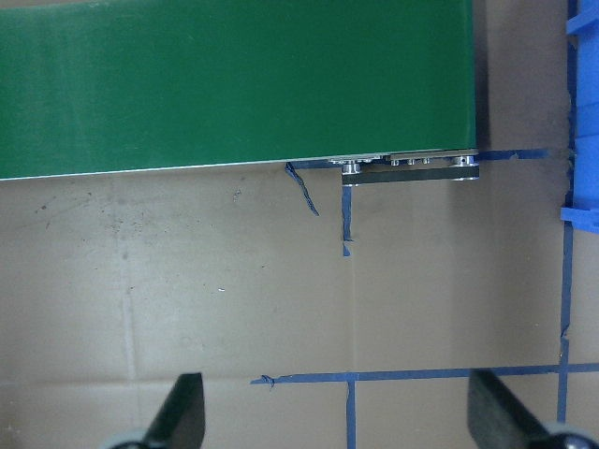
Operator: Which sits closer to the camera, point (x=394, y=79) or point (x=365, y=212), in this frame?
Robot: The closer one is point (x=394, y=79).
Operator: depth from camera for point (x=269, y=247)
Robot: Looks like 0.473 m.
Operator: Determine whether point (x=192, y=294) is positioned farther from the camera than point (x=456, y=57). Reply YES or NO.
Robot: YES
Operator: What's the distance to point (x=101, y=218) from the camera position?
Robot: Point (x=101, y=218) sits about 0.472 m away.
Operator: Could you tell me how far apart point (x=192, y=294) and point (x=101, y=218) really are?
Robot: ~0.128 m
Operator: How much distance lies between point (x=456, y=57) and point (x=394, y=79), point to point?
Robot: I get 0.057 m.
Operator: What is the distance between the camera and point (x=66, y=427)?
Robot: Maybe 0.501 m.
